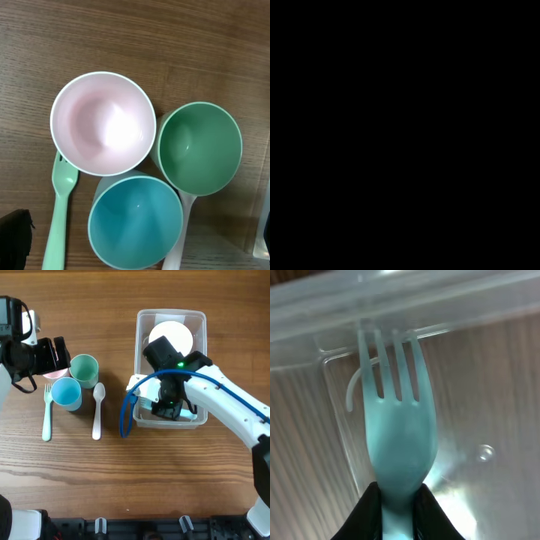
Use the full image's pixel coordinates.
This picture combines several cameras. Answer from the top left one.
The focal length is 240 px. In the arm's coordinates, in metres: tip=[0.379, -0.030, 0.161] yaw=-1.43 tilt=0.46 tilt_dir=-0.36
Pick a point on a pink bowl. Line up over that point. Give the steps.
Pink bowl: at (103, 123)
Spot straight below the gripper: (120, 173)
Gap right in the image ≈ -0.009 m
Gap up in the image ≈ 0.037 m
Image right, in the arm's axes = (cos(yaw), sin(yaw)) = (cos(-1.43), sin(-1.43)) = (0.140, -0.990)
Image up, in the arm's axes = (-sin(yaw), cos(yaw)) = (0.990, 0.140)
Move = gap right * image right + gap up * image up = -0.009 * (0.140, -0.990) + 0.037 * (0.990, 0.140) = (0.035, 0.014) m
Target = tip + move = (0.379, -0.030) + (0.035, 0.014) = (0.414, -0.016) m
Distance to move = sqrt(0.035^2 + 0.014^2) = 0.038 m
Lined up before the move (within 0.02 m)? 0.038 >= 0.02, so no
